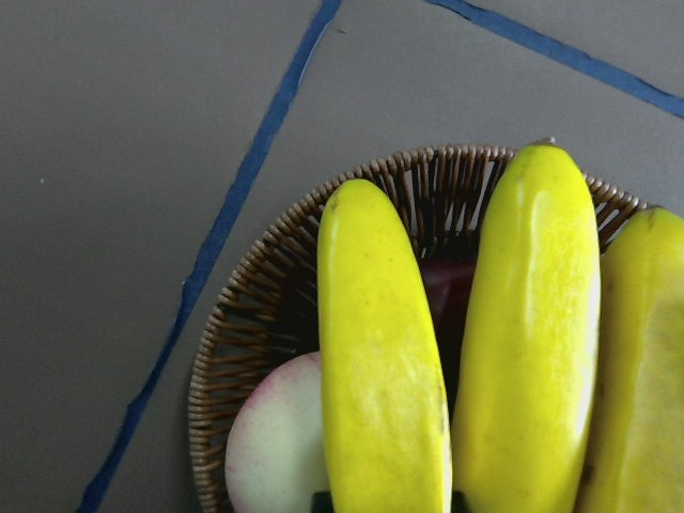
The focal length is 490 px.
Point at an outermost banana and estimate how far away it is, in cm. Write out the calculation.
Location: (386, 417)
Opposite edges: (321, 349), (436, 344)
Size in the image = sqrt((436 - 321)^2 + (349 - 344)^2) = 115 px
Actual size ≈ 3.5 cm
Depth = focal length * actual size / size in the image = 490 * 3.5 / 115 = 14.9 cm
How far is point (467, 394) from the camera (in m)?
0.155
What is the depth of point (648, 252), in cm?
15.5
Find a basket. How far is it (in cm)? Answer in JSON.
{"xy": [262, 323], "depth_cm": 22.6}
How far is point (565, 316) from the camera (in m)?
0.147
